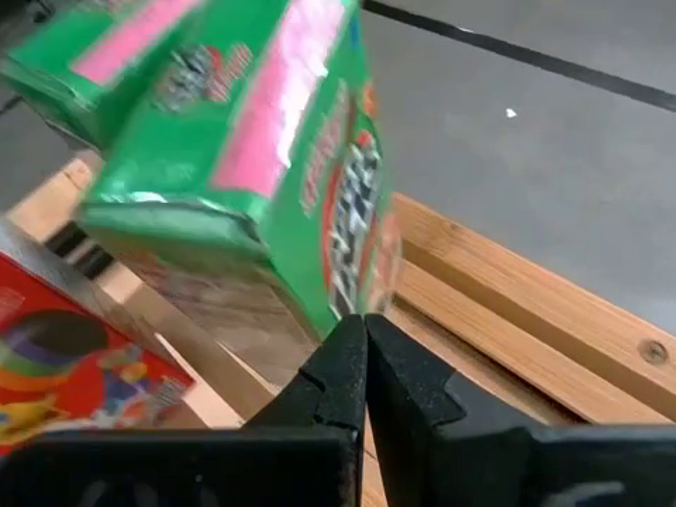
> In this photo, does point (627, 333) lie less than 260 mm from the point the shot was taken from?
Yep.
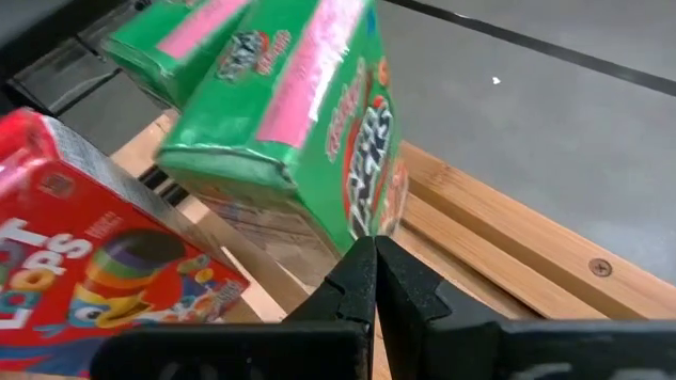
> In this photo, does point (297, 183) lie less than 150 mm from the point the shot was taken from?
Yep.
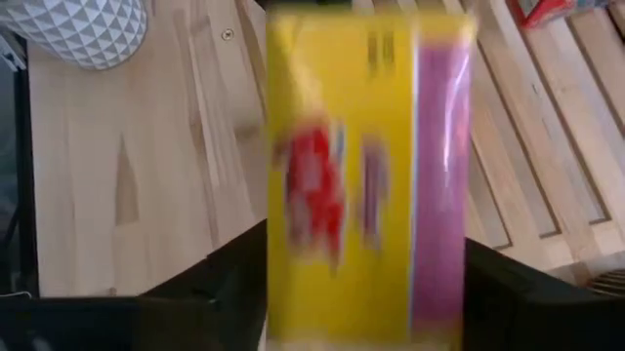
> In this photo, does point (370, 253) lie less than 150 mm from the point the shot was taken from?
Yep.
